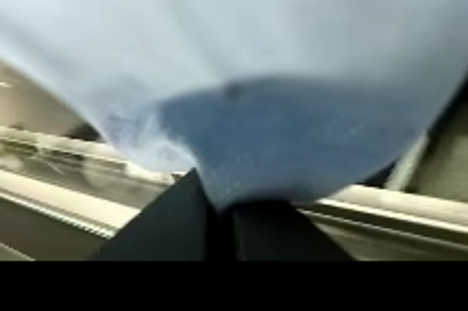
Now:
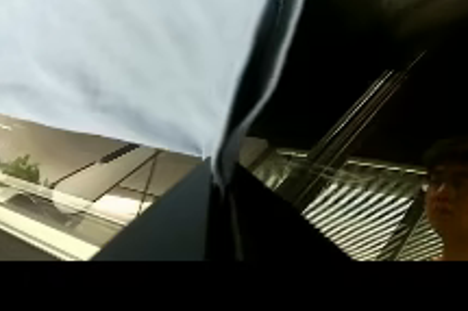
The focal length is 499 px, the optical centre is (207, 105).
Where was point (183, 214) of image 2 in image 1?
on the gripper
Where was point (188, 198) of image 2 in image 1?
on the gripper
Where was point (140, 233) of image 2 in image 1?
on the gripper
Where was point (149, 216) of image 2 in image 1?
on the gripper
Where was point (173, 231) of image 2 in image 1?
on the gripper
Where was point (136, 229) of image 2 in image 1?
on the gripper
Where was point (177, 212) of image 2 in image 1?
on the gripper
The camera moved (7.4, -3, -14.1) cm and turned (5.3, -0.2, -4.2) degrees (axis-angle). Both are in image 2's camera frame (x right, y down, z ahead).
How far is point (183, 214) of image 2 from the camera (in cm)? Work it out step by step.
In image 1: it moves with the camera, so can't triangulate
Depth ≈ 11.9 cm
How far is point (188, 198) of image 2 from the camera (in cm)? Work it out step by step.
In image 1: it moves with the camera, so can't triangulate
Depth ≈ 12.8 cm
